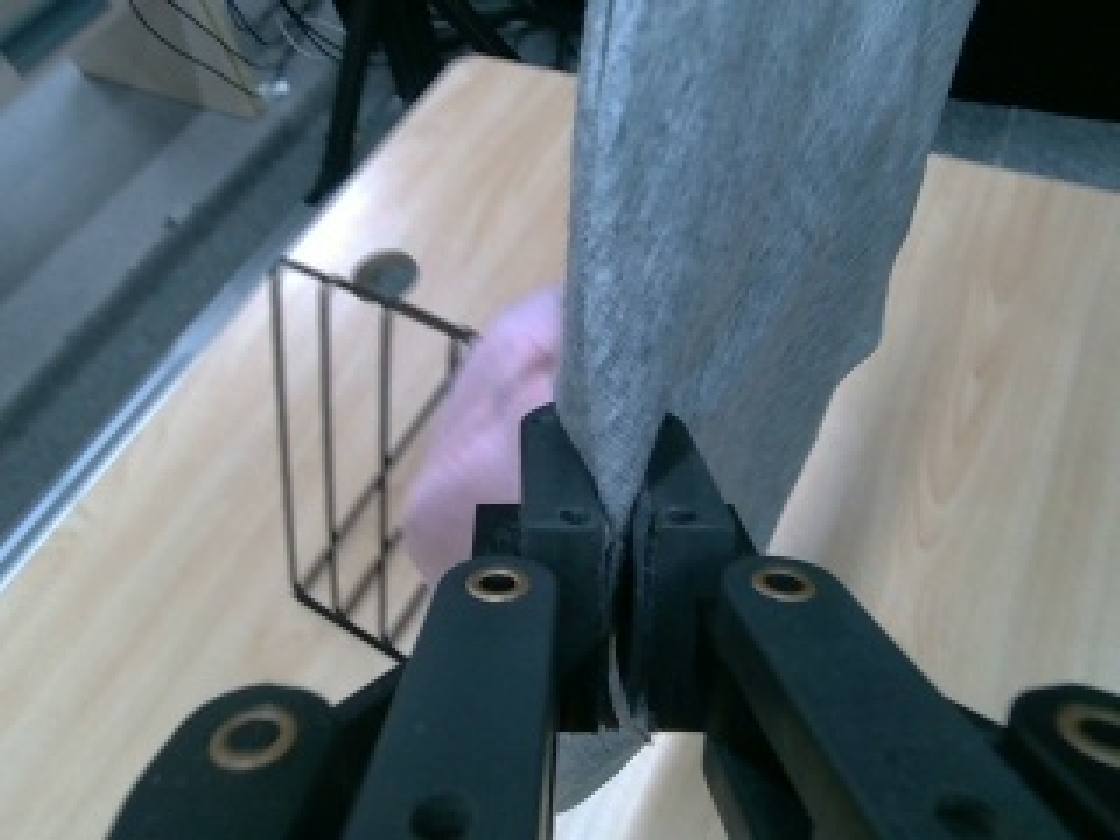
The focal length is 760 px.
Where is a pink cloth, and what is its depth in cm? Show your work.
Pixel: (470, 477)
Edge pixels: (436, 581), (530, 299)
Size in the image = √((530 - 436)² + (581 - 299)²) = 297 px
True size ≈ 11.0 cm
Depth = focal length · true size / size in the image = 760 · 11.0 / 297 = 28.1 cm
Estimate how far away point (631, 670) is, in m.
0.089
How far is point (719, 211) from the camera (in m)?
0.094
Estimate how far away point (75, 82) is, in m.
1.812
